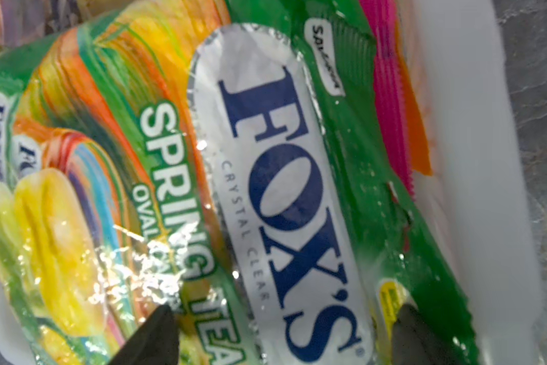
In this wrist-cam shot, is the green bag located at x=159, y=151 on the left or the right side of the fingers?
Left.

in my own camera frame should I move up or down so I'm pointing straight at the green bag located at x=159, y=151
Up.

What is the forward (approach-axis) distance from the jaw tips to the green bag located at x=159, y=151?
Roughly 2.1 cm.

